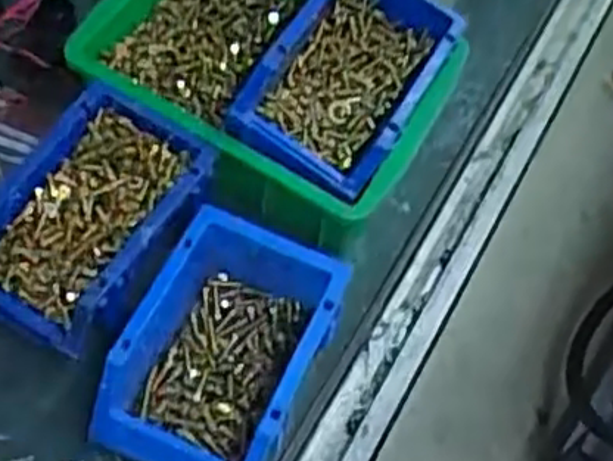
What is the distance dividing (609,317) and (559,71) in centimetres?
27.2

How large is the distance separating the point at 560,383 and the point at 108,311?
0.317 meters

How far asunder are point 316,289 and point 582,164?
0.924 feet

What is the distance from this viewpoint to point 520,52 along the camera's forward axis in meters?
0.808

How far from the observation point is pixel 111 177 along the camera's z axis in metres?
0.632

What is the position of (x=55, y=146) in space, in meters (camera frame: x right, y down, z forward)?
(-0.169, -0.057, 0.616)

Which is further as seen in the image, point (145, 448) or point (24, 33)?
point (24, 33)

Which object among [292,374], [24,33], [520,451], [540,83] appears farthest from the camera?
[540,83]

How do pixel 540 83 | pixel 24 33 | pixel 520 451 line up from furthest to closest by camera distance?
pixel 540 83, pixel 24 33, pixel 520 451

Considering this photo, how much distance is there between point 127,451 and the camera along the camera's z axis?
22.04 inches

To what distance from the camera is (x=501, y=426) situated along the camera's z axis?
2.091 feet

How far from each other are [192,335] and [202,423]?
0.217ft

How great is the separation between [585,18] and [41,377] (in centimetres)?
58.5

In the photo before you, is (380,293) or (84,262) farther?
(380,293)

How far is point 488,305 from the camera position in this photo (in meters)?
0.691

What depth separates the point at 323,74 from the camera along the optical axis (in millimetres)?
676

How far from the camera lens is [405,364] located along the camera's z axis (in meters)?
0.660

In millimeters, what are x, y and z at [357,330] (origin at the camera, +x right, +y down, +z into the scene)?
(37, 72, 657)

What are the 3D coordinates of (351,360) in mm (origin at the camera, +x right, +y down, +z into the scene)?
(32, 93, 654)

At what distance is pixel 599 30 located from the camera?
0.849 metres

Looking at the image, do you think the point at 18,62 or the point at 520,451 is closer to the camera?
the point at 520,451

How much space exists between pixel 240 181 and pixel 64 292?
0.445ft

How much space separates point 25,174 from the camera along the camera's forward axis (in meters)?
0.584
